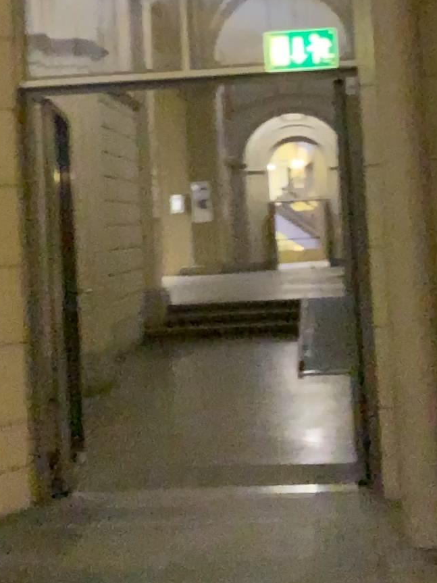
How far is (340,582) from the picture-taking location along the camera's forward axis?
425 cm

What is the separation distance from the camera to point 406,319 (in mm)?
4588

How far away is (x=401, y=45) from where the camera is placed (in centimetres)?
454

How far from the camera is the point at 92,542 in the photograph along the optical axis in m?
4.94

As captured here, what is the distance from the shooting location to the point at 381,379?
4.68 m

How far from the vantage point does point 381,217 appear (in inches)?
179

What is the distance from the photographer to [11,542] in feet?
16.5

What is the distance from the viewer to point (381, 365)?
466 centimetres

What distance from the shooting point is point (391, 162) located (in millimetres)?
4529
